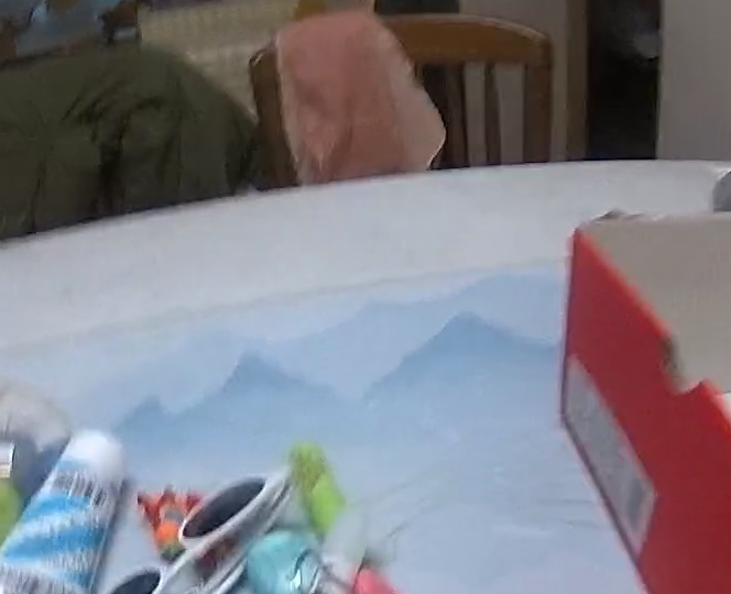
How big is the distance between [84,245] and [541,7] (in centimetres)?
178.7

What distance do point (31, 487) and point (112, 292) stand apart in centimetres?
22.6

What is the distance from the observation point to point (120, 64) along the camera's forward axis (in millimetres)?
1232

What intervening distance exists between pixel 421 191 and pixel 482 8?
158.4 cm

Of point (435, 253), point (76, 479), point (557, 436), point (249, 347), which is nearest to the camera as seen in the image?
point (76, 479)

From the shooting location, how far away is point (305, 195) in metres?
0.685

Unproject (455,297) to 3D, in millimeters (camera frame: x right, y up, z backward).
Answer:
(57, 1, -528)

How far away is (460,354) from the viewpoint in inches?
18.61

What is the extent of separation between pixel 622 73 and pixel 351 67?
259.1cm

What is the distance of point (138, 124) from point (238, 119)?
0.155 meters

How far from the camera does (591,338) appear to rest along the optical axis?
36.0 cm

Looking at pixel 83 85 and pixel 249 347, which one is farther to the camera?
pixel 83 85

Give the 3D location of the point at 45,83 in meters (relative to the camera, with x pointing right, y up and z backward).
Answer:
(-0.498, 0.368, -1.236)

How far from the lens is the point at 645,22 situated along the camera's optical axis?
10.594 feet

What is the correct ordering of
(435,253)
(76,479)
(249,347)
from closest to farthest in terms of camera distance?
(76,479) → (249,347) → (435,253)

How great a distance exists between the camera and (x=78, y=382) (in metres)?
0.475

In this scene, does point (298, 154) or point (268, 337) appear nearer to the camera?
point (268, 337)

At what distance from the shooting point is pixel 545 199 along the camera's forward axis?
25.84 inches

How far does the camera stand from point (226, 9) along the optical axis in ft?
8.205

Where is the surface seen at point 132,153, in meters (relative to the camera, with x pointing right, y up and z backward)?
(-0.357, 0.237, -1.254)

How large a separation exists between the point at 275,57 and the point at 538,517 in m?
0.917

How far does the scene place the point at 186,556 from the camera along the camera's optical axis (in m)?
0.312

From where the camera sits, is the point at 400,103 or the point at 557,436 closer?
the point at 557,436
